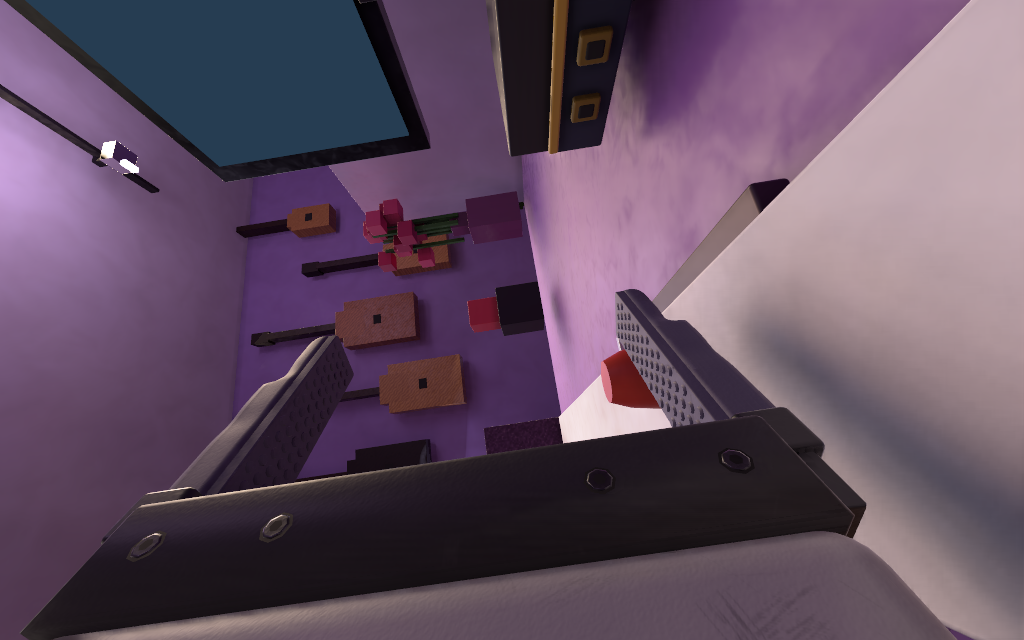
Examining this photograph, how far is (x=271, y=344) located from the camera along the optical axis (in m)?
4.047

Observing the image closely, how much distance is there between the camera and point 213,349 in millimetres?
3822

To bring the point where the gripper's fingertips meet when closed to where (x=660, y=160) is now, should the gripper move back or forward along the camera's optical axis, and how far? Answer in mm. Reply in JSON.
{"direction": "forward", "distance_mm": 106}

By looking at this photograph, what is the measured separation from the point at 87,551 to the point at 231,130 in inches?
141.09

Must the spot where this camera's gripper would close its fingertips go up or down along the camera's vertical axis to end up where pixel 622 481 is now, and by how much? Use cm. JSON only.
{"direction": "down", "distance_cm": 1.8}

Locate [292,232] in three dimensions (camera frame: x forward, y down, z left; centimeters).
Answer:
(457.2, -107.1, 268.8)

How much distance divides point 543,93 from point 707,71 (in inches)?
4.40

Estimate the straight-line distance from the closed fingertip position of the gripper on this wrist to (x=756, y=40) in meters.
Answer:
0.165

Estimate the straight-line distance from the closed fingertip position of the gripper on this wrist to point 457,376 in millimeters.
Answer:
3627

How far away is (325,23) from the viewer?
524 mm

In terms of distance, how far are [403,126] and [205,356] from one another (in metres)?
4.203

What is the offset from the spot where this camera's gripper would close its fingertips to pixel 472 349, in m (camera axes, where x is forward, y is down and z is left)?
(3.826, 0.308, 0.408)

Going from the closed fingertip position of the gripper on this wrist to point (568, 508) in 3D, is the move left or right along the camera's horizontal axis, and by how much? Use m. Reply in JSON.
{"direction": "right", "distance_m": 0.021}

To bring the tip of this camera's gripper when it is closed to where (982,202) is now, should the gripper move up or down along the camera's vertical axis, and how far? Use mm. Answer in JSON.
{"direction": "up", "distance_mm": 24}

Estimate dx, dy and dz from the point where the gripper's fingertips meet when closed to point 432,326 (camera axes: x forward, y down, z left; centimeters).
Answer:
(393.4, 6.5, 85.7)

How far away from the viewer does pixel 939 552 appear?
0.237 feet

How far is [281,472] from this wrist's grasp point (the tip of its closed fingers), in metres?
0.079

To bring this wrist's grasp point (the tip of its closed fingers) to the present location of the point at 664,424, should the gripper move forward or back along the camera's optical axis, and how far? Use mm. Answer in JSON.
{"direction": "forward", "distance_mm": 63}

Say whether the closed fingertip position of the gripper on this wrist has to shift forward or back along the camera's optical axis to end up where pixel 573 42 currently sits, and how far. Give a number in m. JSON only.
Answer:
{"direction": "forward", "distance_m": 0.077}

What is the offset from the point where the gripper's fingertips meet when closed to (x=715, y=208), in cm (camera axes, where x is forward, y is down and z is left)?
(4.9, -6.6, -12.2)
